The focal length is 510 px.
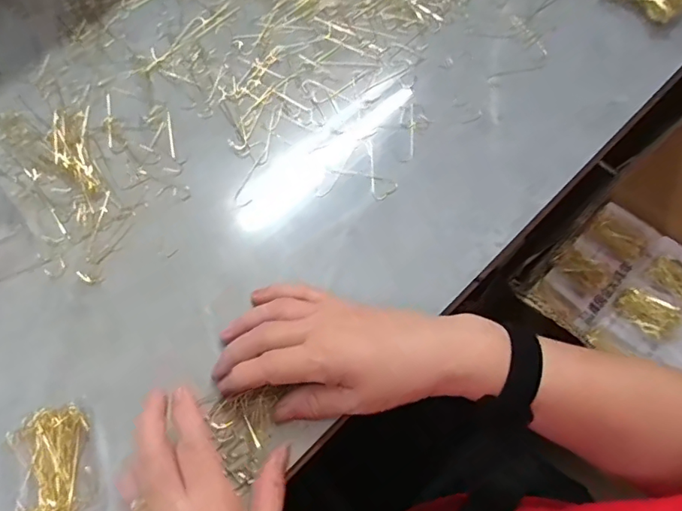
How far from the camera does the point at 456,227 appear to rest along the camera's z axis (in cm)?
42.6

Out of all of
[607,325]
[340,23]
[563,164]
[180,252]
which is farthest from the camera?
[607,325]

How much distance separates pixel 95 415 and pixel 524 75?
46.0cm

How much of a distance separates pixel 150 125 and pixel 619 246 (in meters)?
0.633

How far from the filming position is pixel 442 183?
0.440 m

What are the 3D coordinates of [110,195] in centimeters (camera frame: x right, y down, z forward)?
(-18.4, -4.7, 40.2)

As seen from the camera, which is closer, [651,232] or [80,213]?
[80,213]

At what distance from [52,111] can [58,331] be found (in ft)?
0.653

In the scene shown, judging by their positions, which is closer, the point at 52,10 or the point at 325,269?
the point at 325,269

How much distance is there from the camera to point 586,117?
1.582 ft

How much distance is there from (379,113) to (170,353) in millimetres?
269

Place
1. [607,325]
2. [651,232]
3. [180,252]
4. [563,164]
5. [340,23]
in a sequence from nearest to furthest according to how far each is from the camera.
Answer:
[180,252] < [563,164] < [340,23] < [607,325] < [651,232]

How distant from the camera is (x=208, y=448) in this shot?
0.921 feet

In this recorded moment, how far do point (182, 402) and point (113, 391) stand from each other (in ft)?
0.249

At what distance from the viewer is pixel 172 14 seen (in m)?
0.495

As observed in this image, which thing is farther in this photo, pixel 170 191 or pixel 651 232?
pixel 651 232

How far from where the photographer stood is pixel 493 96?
477mm

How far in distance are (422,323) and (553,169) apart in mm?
204

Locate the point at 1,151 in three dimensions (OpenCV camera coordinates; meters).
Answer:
(-0.283, -0.086, 0.417)

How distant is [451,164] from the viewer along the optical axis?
1.470ft

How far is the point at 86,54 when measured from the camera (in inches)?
18.37

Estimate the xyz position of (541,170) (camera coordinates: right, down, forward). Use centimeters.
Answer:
(17.1, -7.2, 45.2)

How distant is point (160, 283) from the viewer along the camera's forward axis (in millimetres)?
378
